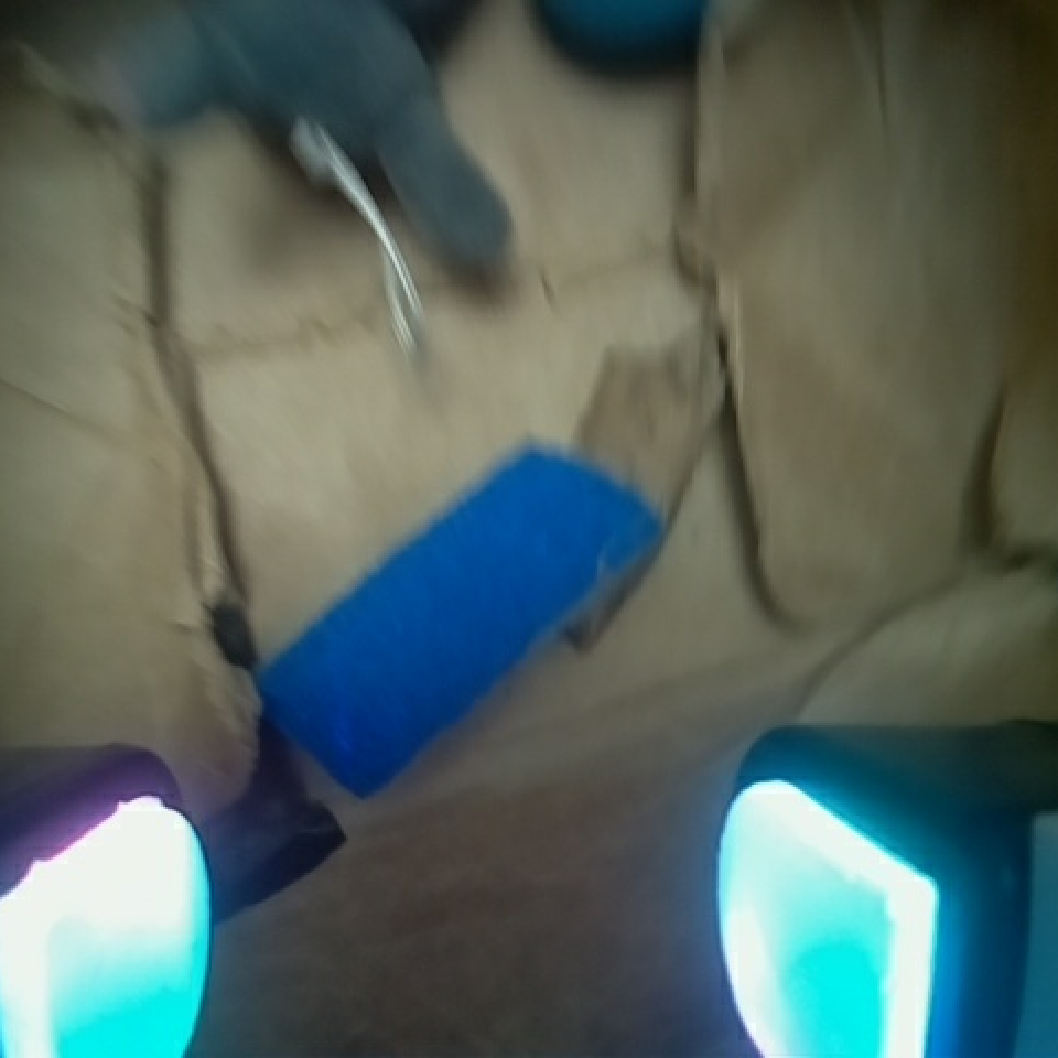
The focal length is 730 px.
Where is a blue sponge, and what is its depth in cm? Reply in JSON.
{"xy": [545, 538], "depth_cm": 11.5}
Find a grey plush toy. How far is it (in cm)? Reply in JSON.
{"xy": [338, 67], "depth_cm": 10.7}
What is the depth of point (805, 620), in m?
0.147
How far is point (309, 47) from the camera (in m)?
0.105
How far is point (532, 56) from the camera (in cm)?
13.9
